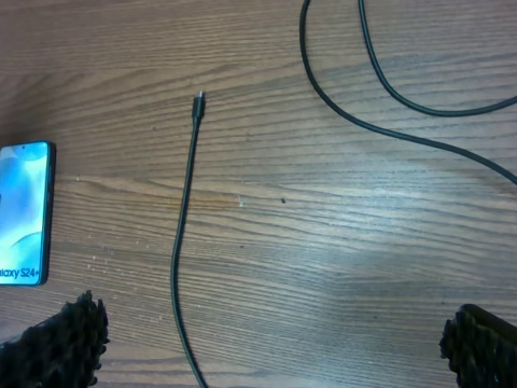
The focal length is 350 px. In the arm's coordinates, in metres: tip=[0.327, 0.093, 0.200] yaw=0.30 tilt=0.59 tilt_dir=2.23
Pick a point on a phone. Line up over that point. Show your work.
Phone: pixel (22, 224)
Where the gripper would land: (343, 263)
Gap right in the image ~ -0.346 m
Gap up in the image ~ 0.034 m
Image right, in the arm's axes = (cos(yaw), sin(yaw)) = (cos(0.30), sin(0.30)) = (0.955, 0.296)
Image up, in the arm's axes = (-sin(yaw), cos(yaw)) = (-0.296, 0.955)
Move = gap right * image right + gap up * image up = -0.346 * (0.955, 0.296) + 0.034 * (-0.296, 0.955) = (-0.340, -0.070) m
Target = tip + move = (0.327, 0.093) + (-0.340, -0.070) = (-0.013, 0.023) m
Length of the move = sqrt((-0.340)**2 + (-0.070)**2) = 0.347 m
Lined up to begin with (within 0.02 m)? 0.347 >= 0.02, so no
